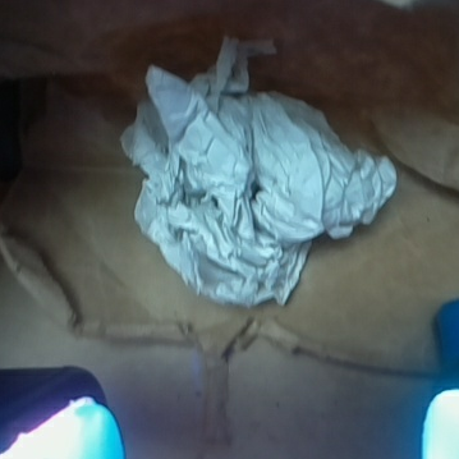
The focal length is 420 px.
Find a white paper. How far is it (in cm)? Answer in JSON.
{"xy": [251, 175], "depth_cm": 9.6}
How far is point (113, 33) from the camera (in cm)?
8.8
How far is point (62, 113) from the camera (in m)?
0.12
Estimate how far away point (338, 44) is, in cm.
10.3
